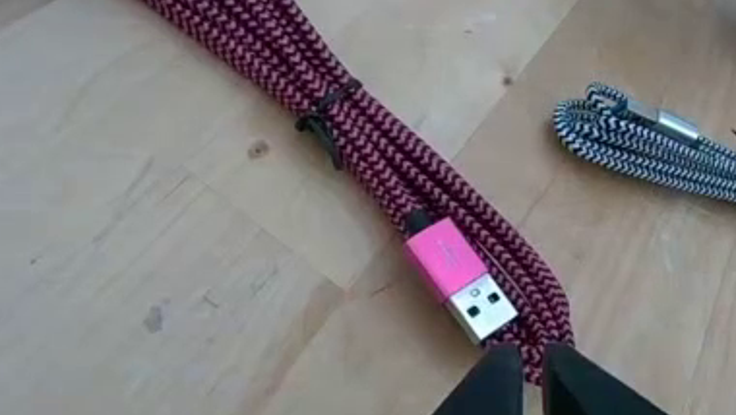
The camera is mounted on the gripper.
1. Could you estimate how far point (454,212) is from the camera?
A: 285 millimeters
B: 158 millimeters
B: 158 millimeters
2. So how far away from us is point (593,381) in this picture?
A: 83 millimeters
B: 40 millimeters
A: 83 millimeters
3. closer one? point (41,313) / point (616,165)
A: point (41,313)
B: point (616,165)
A: point (41,313)
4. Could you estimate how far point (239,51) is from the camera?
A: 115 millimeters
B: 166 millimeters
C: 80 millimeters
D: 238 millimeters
B: 166 millimeters
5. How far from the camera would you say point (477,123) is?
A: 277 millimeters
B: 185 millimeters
B: 185 millimeters
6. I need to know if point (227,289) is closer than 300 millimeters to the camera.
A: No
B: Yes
B: Yes
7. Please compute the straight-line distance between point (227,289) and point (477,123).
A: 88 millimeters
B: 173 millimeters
A: 88 millimeters
